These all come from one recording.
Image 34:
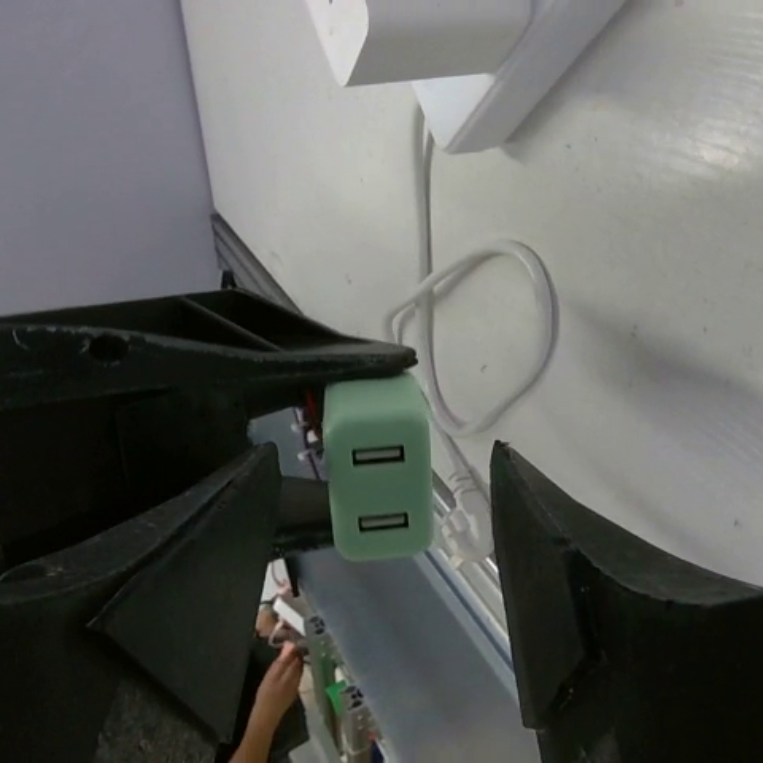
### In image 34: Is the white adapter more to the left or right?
right

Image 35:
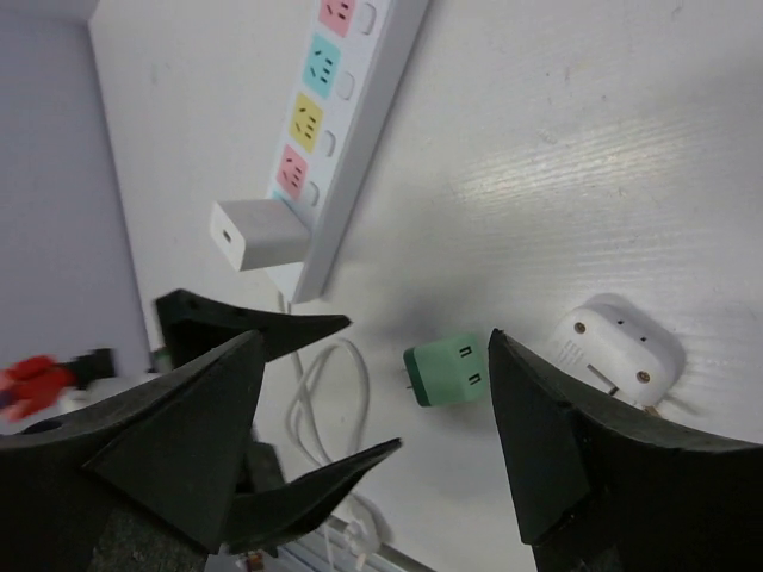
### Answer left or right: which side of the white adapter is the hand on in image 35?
left

